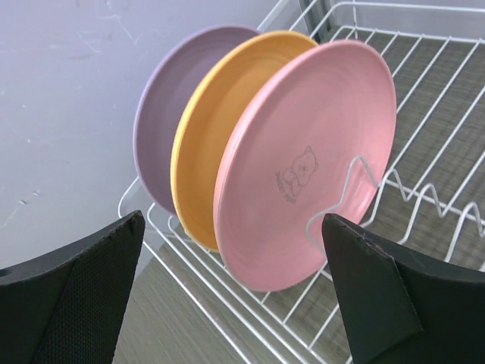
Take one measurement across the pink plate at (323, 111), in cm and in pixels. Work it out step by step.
Actual span: about 18.8 cm
Edges: (228, 269), (375, 51)
Span in the image = sqrt((375 - 228)^2 + (269 - 51)^2) = 263 px
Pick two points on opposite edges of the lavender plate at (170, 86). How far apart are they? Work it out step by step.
Actual span: about 14.8 cm
Edges: (143, 186), (217, 26)
Span in the image = sqrt((217 - 143)^2 + (186 - 26)^2) = 176 px
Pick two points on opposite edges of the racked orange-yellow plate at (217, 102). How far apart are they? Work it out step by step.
Actual span: about 15.7 cm
Edges: (180, 221), (272, 32)
Span in the image = sqrt((272 - 180)^2 + (221 - 32)^2) = 210 px
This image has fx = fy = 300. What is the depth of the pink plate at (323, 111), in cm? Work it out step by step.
Distance from the camera = focal length * actual span / span in the image = 300 * 18.8 / 263 = 21.4 cm
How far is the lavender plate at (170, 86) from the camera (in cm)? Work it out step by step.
Distance from the camera = focal length * actual span / span in the image = 300 * 14.8 / 176 = 25.2 cm
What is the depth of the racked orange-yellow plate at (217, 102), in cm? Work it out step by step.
Distance from the camera = focal length * actual span / span in the image = 300 * 15.7 / 210 = 22.4 cm
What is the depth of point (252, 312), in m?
0.315
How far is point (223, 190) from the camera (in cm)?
17.8
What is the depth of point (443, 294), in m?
0.064
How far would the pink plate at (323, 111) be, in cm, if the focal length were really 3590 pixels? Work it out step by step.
Distance from the camera = focal length * actual span / span in the image = 3590 * 18.8 / 263 = 256.6 cm
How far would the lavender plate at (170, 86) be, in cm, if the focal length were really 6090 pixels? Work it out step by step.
Distance from the camera = focal length * actual span / span in the image = 6090 * 14.8 / 176 = 512.1 cm
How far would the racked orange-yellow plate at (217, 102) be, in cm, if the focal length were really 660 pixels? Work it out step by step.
Distance from the camera = focal length * actual span / span in the image = 660 * 15.7 / 210 = 49.3 cm
